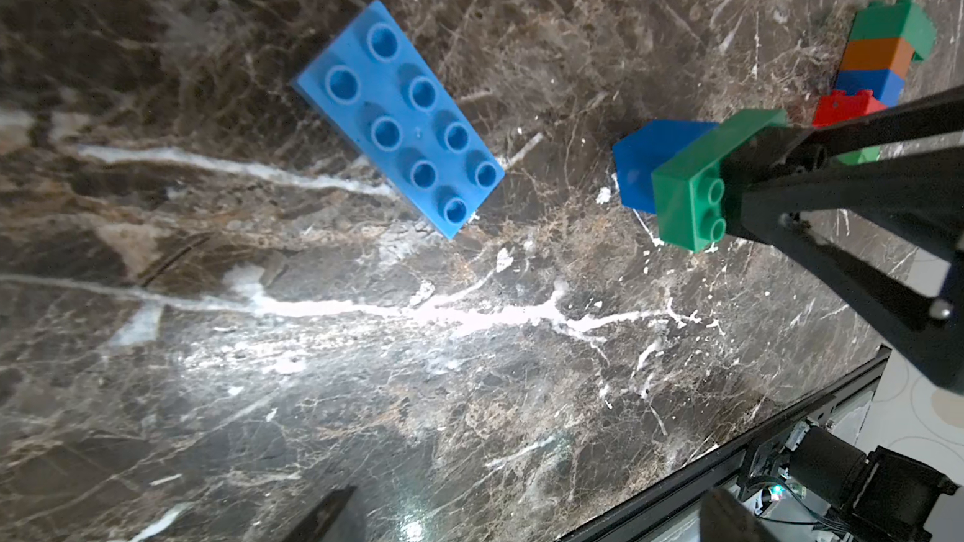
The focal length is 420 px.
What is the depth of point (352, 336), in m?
0.161
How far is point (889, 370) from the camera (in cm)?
66.5
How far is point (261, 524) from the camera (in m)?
0.162
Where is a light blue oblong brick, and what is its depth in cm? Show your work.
Position in the image: (397, 118)
Edge pixels: (371, 160), (444, 88)
Apparent span = √((444 − 371)² + (160 − 88)²) = 103 px
Physical span ≈ 3.0 cm
Distance = focal length × physical span ÷ apparent span = 420 × 3.0 ÷ 103 = 12.2 cm
